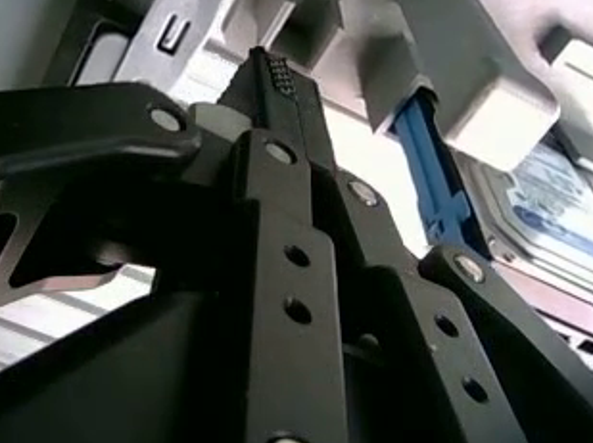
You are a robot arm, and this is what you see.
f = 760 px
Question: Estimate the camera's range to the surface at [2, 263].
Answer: ~94 mm

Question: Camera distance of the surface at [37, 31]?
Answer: ~202 mm

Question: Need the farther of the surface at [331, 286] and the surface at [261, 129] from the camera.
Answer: the surface at [261, 129]

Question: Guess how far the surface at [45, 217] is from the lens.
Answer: ~99 mm

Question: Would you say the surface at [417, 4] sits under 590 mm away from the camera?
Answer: yes

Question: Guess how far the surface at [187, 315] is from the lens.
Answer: ~88 mm

